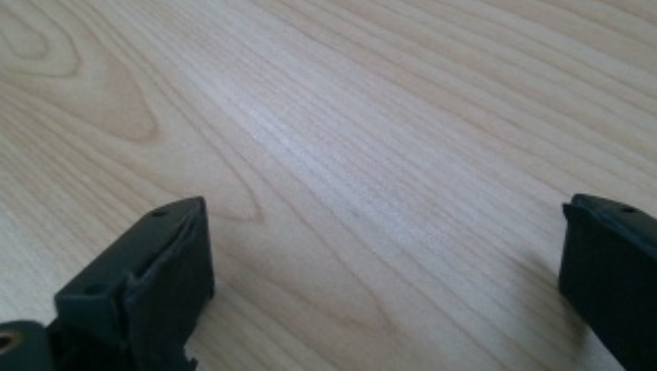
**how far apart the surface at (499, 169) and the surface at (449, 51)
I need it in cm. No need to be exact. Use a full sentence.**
The real-world distance between the surface at (499, 169) and the surface at (449, 51) is approximately 4 centimetres.

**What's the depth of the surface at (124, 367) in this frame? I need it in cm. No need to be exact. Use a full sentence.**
The camera sees the surface at (124, 367) at a depth of 6 centimetres.

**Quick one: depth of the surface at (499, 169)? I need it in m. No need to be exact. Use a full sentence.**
The camera sees the surface at (499, 169) at a depth of 0.12 metres.

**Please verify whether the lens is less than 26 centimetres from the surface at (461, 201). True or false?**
True

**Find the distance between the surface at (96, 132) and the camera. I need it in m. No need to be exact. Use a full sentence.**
The surface at (96, 132) appears at a camera distance of 0.13 metres.

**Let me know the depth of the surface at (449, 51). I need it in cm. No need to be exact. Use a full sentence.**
Looking through the camera, the surface at (449, 51) is about 14 centimetres away.

